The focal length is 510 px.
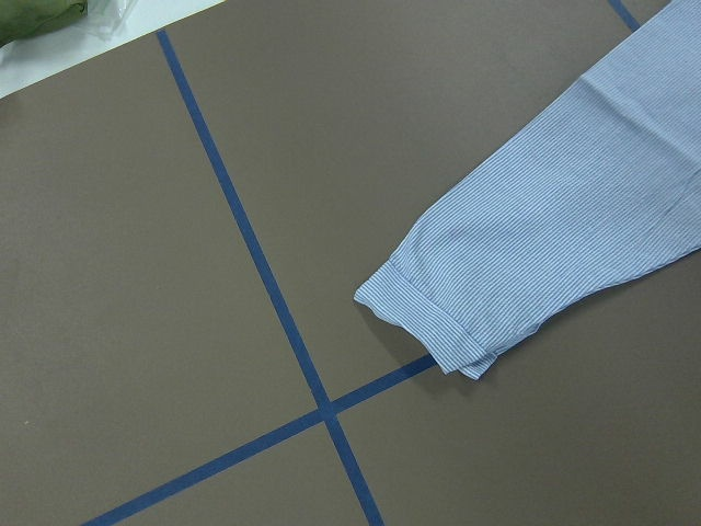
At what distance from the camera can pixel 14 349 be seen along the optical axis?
0.417m

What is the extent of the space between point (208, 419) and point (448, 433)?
18.3cm

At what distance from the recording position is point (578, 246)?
0.410 m

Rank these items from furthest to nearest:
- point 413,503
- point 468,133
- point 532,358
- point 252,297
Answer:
1. point 468,133
2. point 252,297
3. point 532,358
4. point 413,503

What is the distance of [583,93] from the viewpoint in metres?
0.449

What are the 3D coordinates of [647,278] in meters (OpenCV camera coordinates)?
(0.234, 0.010, 0.402)

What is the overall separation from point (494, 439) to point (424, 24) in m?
0.374

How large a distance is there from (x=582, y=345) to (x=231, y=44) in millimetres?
412

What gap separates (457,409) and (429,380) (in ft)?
0.094

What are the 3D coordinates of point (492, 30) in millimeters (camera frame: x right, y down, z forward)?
(132, -221, 476)

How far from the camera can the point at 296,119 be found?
18.17 inches

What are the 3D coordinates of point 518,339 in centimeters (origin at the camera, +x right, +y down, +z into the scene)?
(12.8, 5.6, 38.9)

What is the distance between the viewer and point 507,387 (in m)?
0.386

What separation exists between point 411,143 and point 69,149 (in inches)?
12.29

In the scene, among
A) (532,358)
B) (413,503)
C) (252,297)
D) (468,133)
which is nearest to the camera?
(413,503)

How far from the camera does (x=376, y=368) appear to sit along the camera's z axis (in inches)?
15.58

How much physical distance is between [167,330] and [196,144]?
0.556 feet

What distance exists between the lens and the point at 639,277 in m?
0.402

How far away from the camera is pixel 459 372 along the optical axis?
0.391 metres

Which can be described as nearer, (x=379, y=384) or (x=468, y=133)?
(x=379, y=384)

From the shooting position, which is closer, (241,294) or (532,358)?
(532,358)

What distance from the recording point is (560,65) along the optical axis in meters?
0.462

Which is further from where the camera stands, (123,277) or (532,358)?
(123,277)
